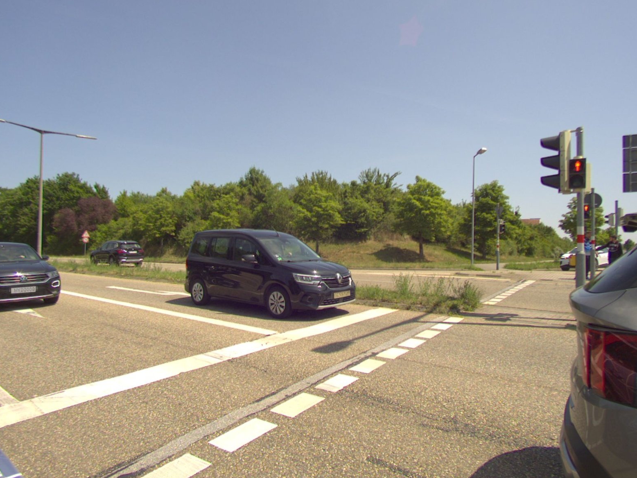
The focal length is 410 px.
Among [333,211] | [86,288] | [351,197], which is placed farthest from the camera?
[351,197]

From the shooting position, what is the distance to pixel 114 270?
19638 mm

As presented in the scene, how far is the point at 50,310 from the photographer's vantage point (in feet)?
29.1

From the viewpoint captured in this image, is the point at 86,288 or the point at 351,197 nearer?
the point at 86,288

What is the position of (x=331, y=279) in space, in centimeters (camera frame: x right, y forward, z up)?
(26, 799, -76)

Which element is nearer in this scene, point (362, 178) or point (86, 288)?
point (86, 288)

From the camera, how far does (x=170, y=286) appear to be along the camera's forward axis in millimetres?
13965

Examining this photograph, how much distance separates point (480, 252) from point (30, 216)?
6997 centimetres

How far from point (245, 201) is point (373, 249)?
51.3ft

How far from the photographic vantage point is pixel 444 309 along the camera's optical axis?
8.57 m

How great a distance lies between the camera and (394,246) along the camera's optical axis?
128ft

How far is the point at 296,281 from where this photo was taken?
305 inches

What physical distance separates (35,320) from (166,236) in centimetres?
4147

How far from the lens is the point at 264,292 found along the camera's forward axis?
26.8 ft

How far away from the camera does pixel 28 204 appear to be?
69367 mm

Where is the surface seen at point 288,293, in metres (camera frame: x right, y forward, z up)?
(-0.59, 7.81, -1.00)

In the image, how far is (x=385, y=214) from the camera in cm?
4226

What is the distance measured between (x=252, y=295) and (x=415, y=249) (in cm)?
3234

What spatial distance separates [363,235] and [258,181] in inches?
657

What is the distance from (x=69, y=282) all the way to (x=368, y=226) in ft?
92.6

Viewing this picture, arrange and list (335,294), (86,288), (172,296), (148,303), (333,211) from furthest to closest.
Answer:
(333,211)
(86,288)
(172,296)
(148,303)
(335,294)

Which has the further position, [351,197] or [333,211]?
[351,197]

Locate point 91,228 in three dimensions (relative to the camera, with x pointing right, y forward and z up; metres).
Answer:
(-31.56, 55.66, 1.43)
